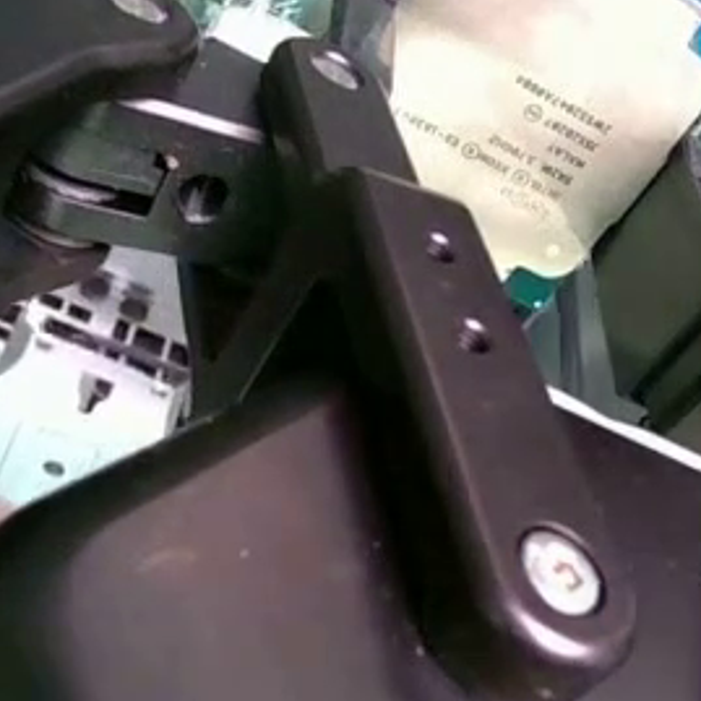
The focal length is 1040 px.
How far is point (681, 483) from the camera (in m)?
0.09
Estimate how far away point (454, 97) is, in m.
0.13
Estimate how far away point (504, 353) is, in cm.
7.6
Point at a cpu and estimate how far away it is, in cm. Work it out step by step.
Location: (569, 63)
Opposite edges: (399, 5), (654, 173)
Size in the image = sqrt((654 - 399)^2 + (173 - 5)^2) = 305 px
Physical size: about 4.0 cm
Distance from the camera = focal length * physical size / size in the image = 1040 * 4.0 / 305 = 13.6 cm
